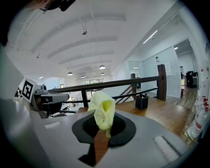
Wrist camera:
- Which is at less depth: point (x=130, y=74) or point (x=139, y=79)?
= point (x=139, y=79)
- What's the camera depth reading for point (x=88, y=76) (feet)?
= 24.0
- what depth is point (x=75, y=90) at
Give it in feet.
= 2.3
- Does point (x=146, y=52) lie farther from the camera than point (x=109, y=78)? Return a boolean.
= false
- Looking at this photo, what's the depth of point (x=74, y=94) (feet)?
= 23.0
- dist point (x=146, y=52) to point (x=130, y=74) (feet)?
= 6.8
